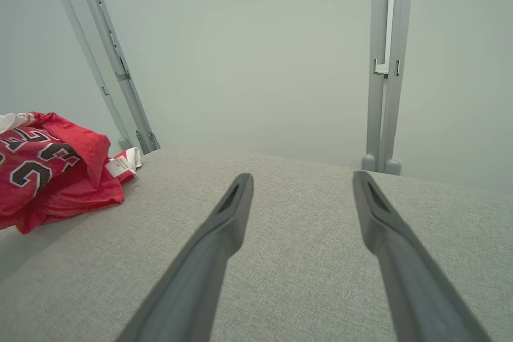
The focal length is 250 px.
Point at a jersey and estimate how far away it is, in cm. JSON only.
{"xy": [35, 171], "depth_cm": 32.5}
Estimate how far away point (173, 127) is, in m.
1.099
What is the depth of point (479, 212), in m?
0.315
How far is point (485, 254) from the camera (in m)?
0.253
